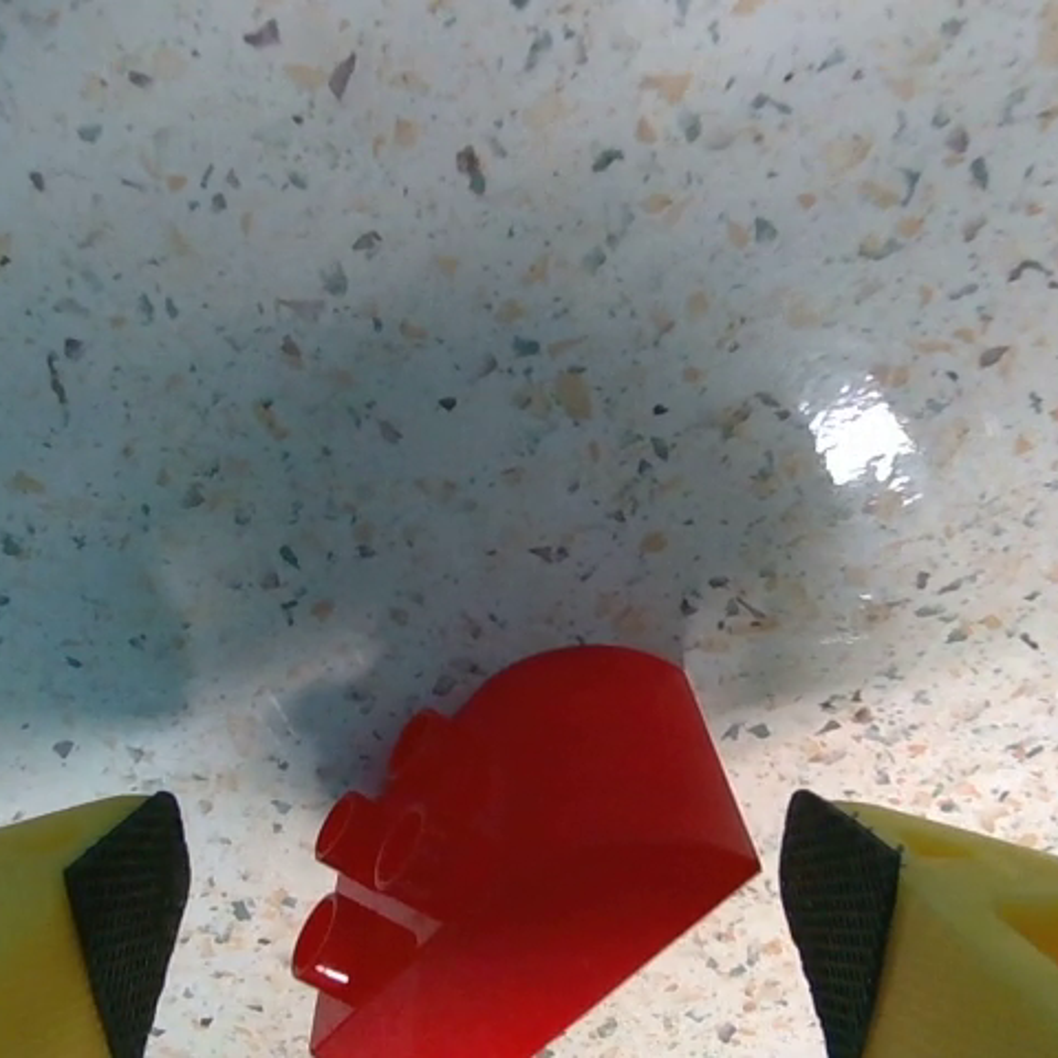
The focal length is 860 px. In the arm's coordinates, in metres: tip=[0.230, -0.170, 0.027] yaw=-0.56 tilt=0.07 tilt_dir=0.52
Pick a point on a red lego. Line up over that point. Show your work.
Red lego: at (549, 832)
Spot straight below the gripper: (485, 843)
Error right in the image ≈ 0.006 m
Error up in the image ≈ 0.012 m
Image right, in the arm's axes = (cos(yaw), sin(yaw)) = (cos(-0.56), sin(-0.56)) = (0.847, -0.531)
Image up, in the arm's axes = (-sin(yaw), cos(yaw)) = (0.531, 0.847)
Move = error right × image right + error up × image up = 0.006 × (0.847, -0.531) + 0.012 × (0.531, 0.847) = (0.011, 0.007) m
New position = tip + move = (0.230, -0.170) + (0.011, 0.007) = (0.241, -0.163) m
Distance to move = √(0.011² + 0.007²) = 0.013 m
Lined up already (within 0.02 m)? 0.013 < 0.02, so yes
